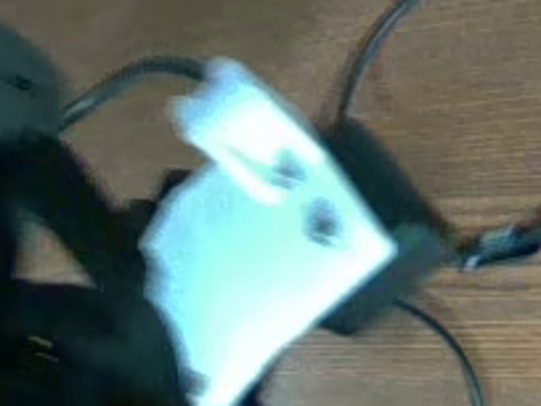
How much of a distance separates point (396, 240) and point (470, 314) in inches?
5.79

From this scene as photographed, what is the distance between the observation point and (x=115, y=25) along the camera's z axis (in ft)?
1.358

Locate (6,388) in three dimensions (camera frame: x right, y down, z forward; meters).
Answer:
(-0.061, 0.044, 0.206)

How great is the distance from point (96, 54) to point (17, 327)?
22.6cm

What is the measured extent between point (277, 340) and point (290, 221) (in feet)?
0.098

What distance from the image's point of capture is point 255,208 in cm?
21.4

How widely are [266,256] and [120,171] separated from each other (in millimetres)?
221

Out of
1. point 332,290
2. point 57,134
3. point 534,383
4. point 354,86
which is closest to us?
point 57,134

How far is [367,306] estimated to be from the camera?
22.1 cm

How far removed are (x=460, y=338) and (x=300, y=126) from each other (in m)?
0.161

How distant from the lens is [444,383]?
345mm

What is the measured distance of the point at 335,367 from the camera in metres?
0.369

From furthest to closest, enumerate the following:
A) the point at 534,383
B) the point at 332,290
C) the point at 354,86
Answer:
1. the point at 354,86
2. the point at 534,383
3. the point at 332,290

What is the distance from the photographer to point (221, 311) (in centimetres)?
21.6

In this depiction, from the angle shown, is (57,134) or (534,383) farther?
(534,383)

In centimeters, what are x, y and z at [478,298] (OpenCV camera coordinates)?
(8.3, 3.8, 33.6)

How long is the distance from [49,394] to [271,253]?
6.4cm

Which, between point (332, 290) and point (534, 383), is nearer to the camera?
point (332, 290)

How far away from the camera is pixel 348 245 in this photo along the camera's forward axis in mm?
200

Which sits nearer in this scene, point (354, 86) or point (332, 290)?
point (332, 290)

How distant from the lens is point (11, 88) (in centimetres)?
18.0

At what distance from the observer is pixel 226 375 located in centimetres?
21.8

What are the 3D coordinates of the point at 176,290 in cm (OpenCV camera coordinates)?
(-2.4, 2.3, 22.8)
